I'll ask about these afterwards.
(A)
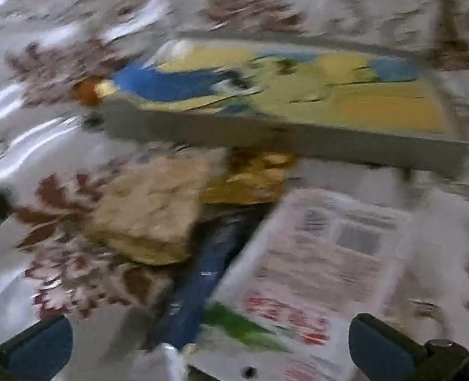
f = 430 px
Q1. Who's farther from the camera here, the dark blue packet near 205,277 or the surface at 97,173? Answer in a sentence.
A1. The surface at 97,173 sits farther back.

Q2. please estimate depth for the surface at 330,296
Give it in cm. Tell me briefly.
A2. 24.9 centimetres.

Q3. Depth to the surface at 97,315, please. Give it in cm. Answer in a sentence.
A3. Its depth is about 25.7 centimetres.

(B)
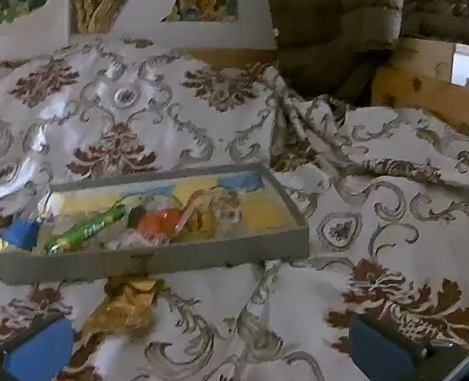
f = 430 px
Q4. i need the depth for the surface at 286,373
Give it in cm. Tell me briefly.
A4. About 31.4 centimetres.

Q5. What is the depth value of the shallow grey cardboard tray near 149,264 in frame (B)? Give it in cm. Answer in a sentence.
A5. That's 44.7 centimetres.

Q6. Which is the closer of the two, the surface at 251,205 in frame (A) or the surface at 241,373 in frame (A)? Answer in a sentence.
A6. The surface at 241,373 in frame (A) is nearer the lens.

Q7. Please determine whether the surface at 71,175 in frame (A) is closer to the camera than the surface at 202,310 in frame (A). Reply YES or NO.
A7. NO

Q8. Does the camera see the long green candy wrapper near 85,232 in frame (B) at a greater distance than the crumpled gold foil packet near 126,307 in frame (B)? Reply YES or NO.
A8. YES

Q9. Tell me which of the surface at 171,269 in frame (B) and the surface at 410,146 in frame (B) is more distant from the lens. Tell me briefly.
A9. Farther: the surface at 410,146 in frame (B)

